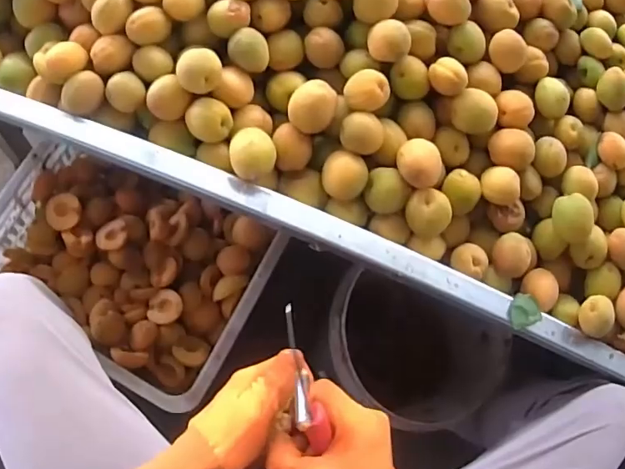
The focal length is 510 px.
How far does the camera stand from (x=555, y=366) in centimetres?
57.9

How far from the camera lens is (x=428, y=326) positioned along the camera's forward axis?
88.6 cm

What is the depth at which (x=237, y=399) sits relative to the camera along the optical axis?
0.33 meters

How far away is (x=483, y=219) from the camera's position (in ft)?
1.67

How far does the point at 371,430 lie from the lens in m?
0.32

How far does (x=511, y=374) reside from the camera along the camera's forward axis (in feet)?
2.09

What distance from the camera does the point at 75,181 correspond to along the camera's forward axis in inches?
24.98

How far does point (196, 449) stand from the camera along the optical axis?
308mm
